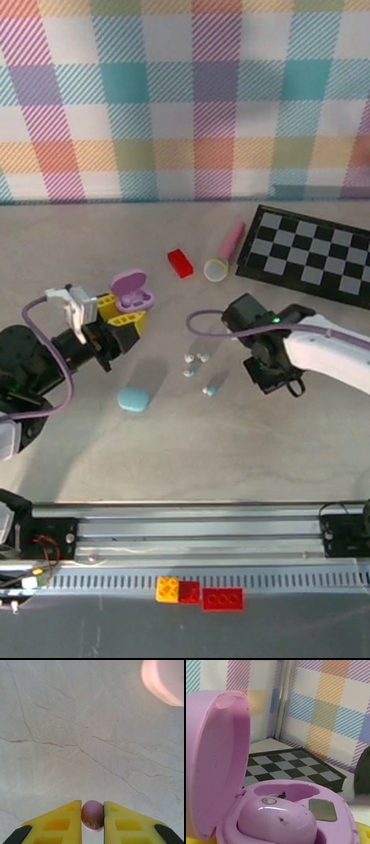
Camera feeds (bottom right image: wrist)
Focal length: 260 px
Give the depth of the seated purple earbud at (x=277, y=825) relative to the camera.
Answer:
The camera is 6.3 cm from the seated purple earbud at (x=277, y=825).
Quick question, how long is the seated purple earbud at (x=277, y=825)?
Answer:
Somewhere around 2.0 cm.
